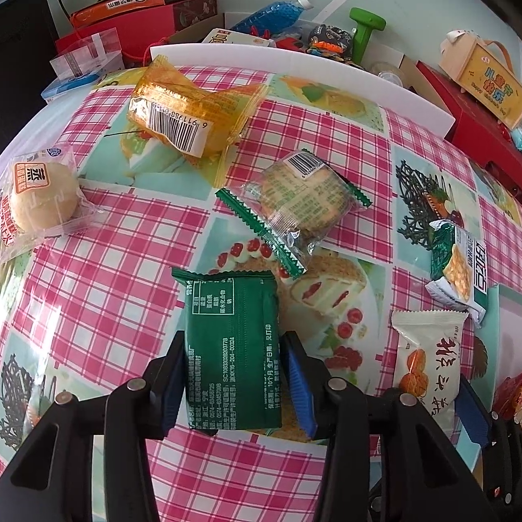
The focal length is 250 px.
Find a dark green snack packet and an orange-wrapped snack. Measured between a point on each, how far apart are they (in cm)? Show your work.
Dark green snack packet: pixel (231, 309), depth: about 10.9 cm
Orange-wrapped snack: pixel (200, 122), depth: about 12.3 cm
Difference across the image: about 10.5 cm
Depth difference = 12.3 - 10.9 = 1.4 cm
Straight-line distance = sqrt(difference across the image^2 + depth difference^2) = sqrt(10.5^2 + 1.4^2) = 10.6 cm
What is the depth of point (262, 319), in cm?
10.8
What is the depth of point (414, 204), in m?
0.156
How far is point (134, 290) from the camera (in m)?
0.135
